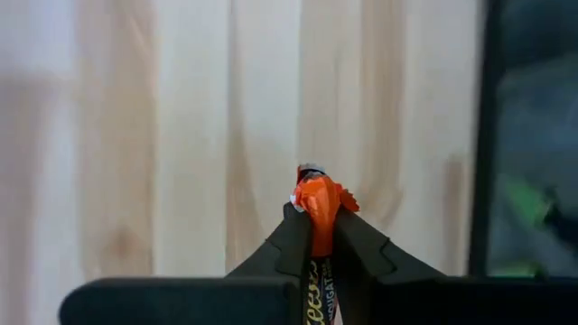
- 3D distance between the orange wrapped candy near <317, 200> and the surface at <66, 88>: 167mm.
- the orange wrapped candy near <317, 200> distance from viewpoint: 93mm.
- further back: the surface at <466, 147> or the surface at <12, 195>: The surface at <466, 147>.
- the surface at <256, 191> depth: 194mm.
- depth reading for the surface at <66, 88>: 167mm.
